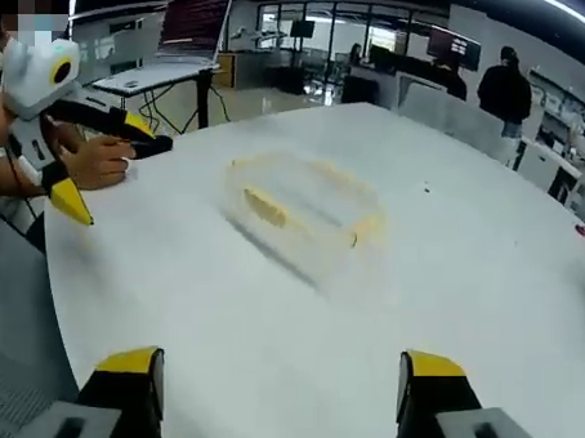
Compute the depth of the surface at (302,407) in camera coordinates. The surface at (302,407) sits about 6.9 inches away.
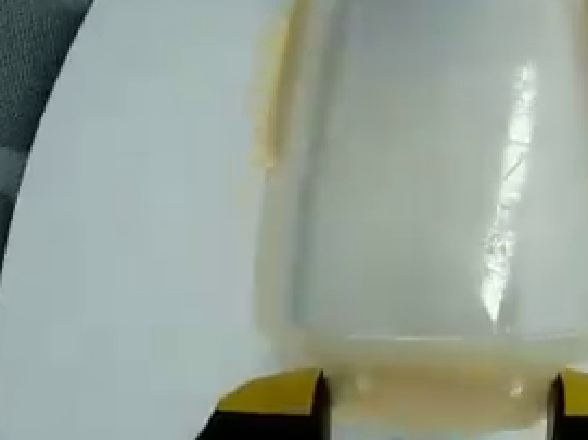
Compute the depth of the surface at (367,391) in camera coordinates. The surface at (367,391) sits about 4.6 inches away.
